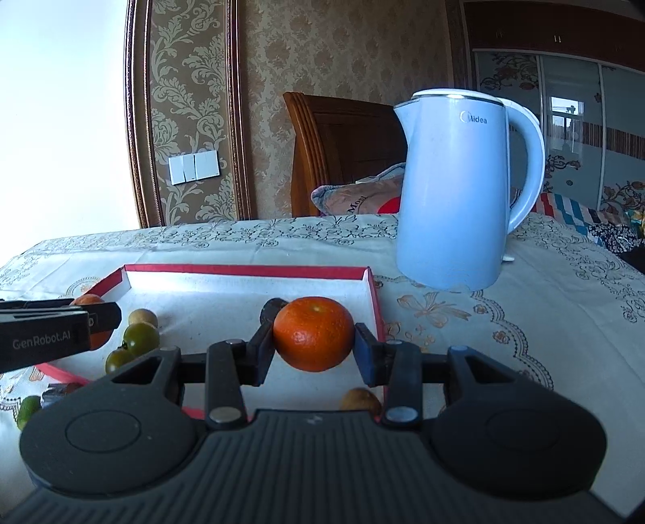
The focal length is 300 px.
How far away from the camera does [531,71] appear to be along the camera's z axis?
2.151 m

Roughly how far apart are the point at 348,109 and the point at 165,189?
92.5 centimetres

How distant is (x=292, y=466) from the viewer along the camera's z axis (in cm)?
4.3

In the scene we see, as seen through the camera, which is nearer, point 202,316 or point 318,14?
point 202,316

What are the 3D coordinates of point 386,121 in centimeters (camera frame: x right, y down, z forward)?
(40.3, -73.9, 151.4)

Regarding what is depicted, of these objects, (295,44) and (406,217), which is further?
(295,44)

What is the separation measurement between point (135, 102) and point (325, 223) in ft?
2.302

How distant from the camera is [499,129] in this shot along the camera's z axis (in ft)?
0.880

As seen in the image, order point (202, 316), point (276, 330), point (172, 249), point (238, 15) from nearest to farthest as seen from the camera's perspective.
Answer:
point (276, 330) < point (202, 316) < point (172, 249) < point (238, 15)

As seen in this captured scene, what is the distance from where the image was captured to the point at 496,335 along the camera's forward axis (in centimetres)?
24.4

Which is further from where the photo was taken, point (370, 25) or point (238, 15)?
point (370, 25)

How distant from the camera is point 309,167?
1152 mm

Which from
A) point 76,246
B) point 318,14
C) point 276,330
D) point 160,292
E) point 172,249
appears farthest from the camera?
point 318,14

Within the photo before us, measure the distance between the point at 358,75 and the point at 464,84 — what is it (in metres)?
1.673

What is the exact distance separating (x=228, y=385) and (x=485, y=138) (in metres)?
0.329

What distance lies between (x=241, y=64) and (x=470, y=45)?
10.167 ft

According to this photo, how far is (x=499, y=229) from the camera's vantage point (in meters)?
0.312

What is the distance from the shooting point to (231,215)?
1.071 m

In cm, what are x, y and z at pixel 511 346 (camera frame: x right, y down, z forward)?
(18.4, 8.5, 22.6)

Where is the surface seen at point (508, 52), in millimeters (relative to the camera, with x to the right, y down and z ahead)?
(2169, -2256, 2226)

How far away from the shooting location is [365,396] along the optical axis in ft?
0.568

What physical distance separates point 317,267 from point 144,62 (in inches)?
34.62

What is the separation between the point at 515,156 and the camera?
8.794 ft
